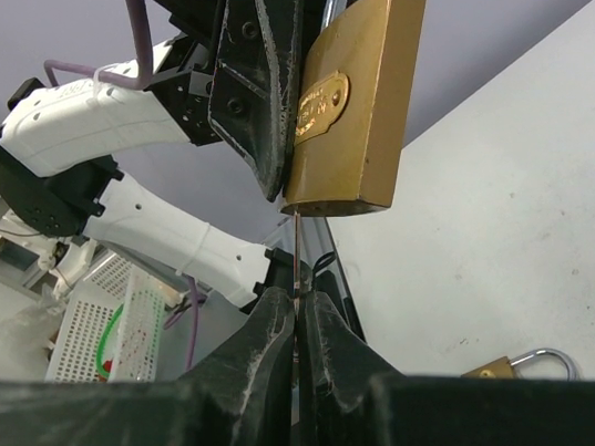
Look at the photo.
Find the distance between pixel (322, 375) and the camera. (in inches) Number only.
3.2

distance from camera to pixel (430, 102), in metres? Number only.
0.783

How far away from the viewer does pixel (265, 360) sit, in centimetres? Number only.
8.8

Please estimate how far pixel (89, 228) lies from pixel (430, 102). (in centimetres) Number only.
55.7

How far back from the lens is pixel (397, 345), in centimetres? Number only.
56.3

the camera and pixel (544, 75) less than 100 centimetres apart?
yep

